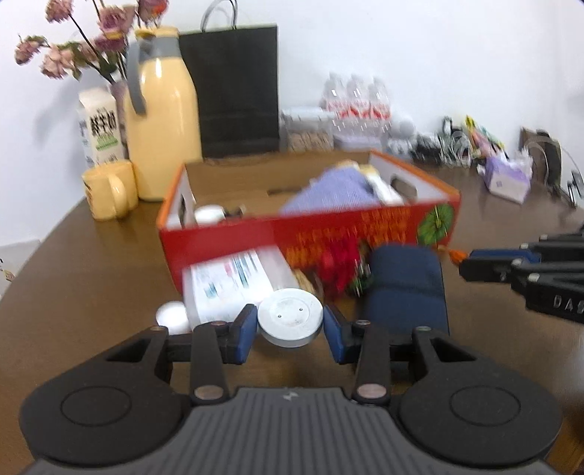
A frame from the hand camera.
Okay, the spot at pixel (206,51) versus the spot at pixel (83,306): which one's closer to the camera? The spot at pixel (83,306)
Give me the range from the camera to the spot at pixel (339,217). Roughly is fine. Approx. 25 cm
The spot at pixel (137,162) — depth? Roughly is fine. Approx. 42 cm
